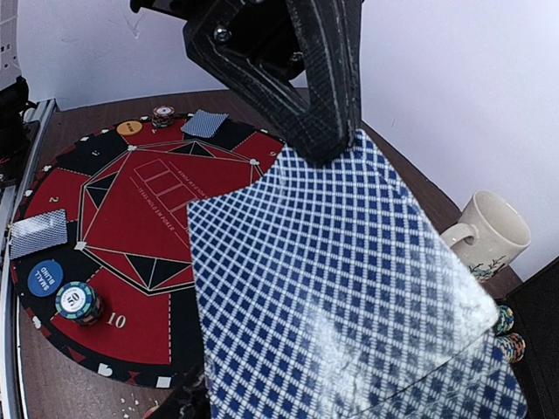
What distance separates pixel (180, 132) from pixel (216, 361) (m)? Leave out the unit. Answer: 0.497
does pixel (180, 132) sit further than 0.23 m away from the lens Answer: yes
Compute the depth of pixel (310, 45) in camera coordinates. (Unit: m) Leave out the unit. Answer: 0.079
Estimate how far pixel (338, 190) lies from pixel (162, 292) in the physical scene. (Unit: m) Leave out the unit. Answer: 0.263
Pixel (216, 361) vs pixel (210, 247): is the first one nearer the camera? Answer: yes
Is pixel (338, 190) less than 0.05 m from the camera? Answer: no
